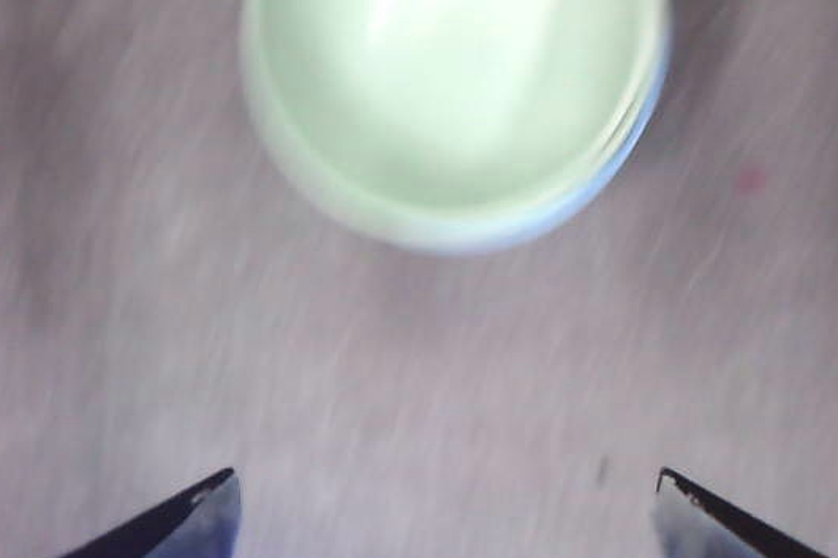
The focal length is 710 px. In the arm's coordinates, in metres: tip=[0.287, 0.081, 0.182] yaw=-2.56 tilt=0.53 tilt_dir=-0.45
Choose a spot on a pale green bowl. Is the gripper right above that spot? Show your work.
Pale green bowl: at (438, 106)
Where the gripper would land: (566, 444)
Error right in the picture ≈ -0.051 m
Error up in the picture ≈ 0.144 m
Picture right, in the arm's axes = (cos(yaw), sin(yaw)) = (cos(-2.56), sin(-2.56)) = (-0.836, -0.549)
Picture up, in the arm's axes = (-sin(yaw), cos(yaw)) = (0.549, -0.836)
Move = error right · picture right + error up · picture up = -0.051 · (-0.836, -0.549) + 0.144 · (0.549, -0.836) = (0.122, -0.092) m
New position = tip + move = (0.287, 0.081) + (0.122, -0.092) = (0.409, -0.011) m
Length of the move = √(0.122² + (-0.092)²) = 0.153 m
Lined up (within 0.02 m)? 0.153 ≥ 0.02, so no
